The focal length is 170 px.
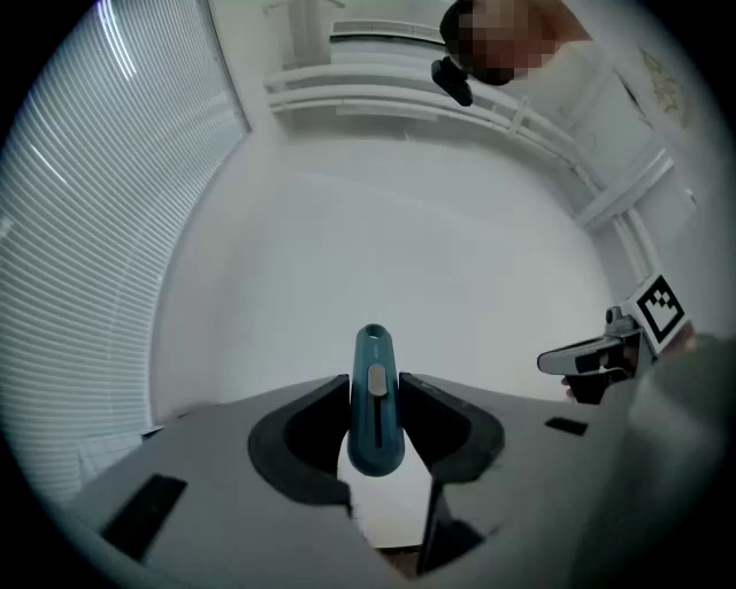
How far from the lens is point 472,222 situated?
826 mm

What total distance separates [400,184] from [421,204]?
199mm

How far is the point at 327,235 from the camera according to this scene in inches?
34.57

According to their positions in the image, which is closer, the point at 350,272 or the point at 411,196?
the point at 350,272

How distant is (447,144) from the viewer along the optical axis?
1067 millimetres

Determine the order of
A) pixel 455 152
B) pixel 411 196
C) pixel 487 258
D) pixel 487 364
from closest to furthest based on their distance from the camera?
pixel 487 364
pixel 487 258
pixel 411 196
pixel 455 152

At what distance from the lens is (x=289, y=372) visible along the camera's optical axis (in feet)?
2.217

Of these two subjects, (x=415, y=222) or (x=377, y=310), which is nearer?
(x=377, y=310)

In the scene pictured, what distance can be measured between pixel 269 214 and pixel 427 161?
112.6 cm

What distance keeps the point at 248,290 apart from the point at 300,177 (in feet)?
2.862

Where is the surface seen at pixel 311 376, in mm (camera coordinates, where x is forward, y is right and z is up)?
(663, -243, -349)

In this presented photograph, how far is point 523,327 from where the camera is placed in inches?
25.26

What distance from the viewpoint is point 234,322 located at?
74.7 cm

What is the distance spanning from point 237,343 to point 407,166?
1.463 metres

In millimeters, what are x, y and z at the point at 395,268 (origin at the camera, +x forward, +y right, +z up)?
(783, 117, 113)

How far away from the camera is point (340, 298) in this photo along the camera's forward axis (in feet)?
2.504

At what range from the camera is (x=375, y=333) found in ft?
0.421

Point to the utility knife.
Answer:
(376, 406)
